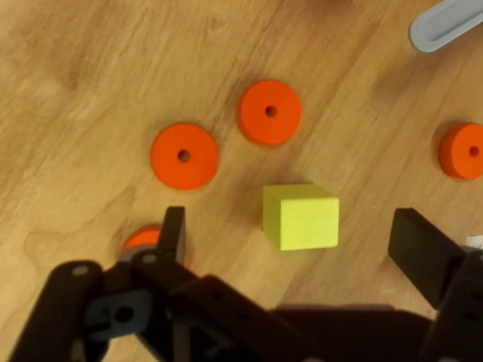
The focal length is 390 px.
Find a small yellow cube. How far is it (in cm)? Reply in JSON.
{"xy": [310, 223], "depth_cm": 20.7}
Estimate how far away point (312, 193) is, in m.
0.214
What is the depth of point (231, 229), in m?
0.228
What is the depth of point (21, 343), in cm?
8.2
